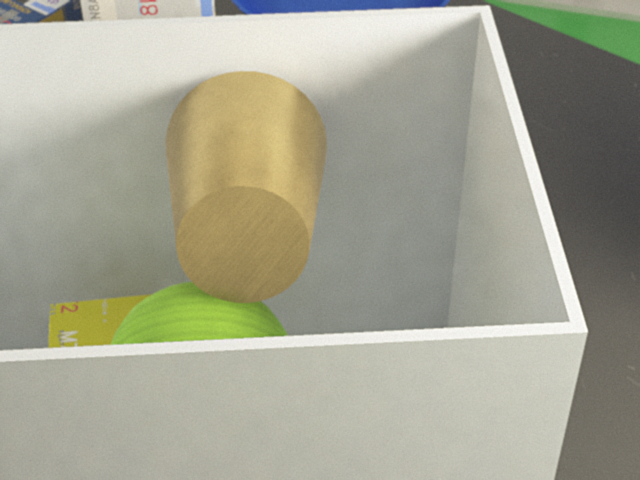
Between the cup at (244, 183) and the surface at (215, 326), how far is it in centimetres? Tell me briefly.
It comes to 6.1cm.

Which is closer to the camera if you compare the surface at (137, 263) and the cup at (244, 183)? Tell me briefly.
I'd say the cup at (244, 183).

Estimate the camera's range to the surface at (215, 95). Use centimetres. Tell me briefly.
The surface at (215, 95) sits about 53.8cm away.

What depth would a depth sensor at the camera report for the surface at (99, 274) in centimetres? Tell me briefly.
Somewhere near 64.2cm.

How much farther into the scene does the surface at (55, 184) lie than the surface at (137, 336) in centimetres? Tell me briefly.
10.4cm farther.

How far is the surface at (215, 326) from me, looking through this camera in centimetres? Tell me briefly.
It's roughly 48.7cm from the lens.

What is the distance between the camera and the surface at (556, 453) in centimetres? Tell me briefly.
44.9cm, roughly.

